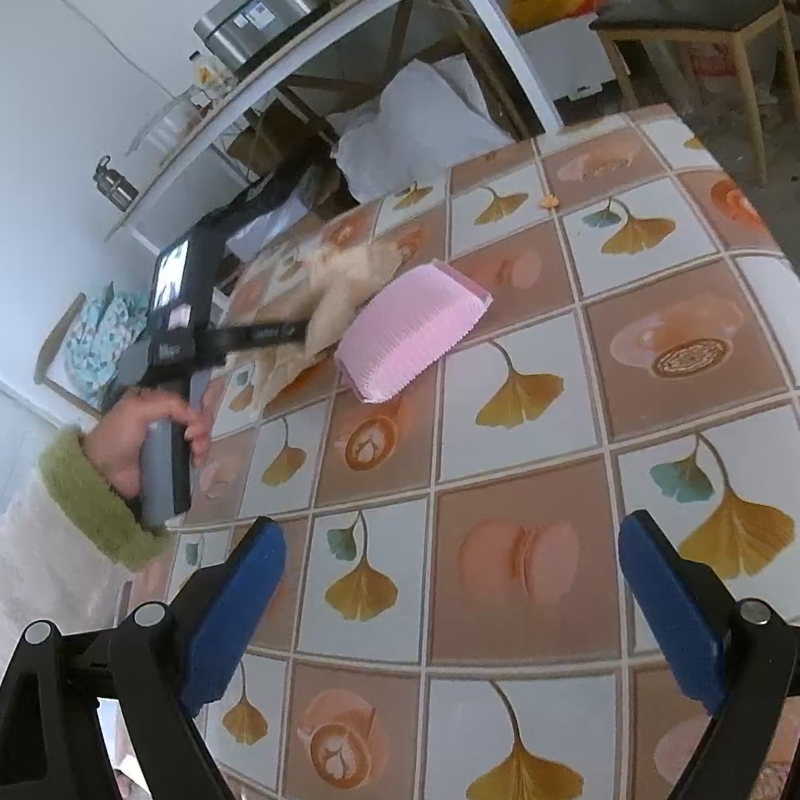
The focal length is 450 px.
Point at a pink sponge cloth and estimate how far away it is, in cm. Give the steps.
Location: (418, 318)
Endpoints: (347, 378), (466, 277)
Span in the image = sqrt((466 - 347)**2 + (378 - 277)**2) = 156 px
Actual span ~ 10.9 cm
Depth = focal length * actual span / span in the image = 450 * 10.9 / 156 = 31.4 cm
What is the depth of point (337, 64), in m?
1.585
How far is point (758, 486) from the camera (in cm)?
15.7
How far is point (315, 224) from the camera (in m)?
1.264
